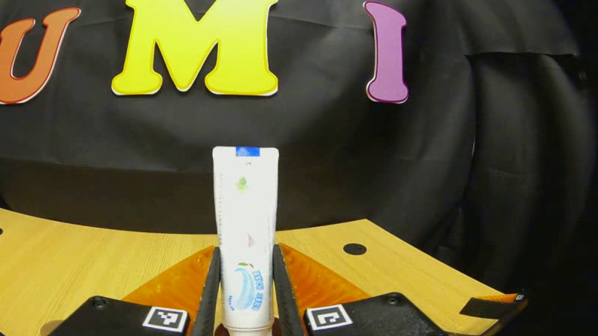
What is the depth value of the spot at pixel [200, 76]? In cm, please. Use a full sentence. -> The spot at pixel [200, 76] has a depth from the camera of 41.4 cm.
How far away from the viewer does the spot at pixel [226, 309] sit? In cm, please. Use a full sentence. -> The estimated depth of the spot at pixel [226, 309] from the camera is 10.8 cm.
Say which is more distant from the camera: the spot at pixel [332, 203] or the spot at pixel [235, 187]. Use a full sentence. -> Between the spot at pixel [235, 187] and the spot at pixel [332, 203], the one that lies farther from the camera is the spot at pixel [332, 203].
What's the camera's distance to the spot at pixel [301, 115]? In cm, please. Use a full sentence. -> Relative to the camera, the spot at pixel [301, 115] sits at a depth of 50.3 cm.
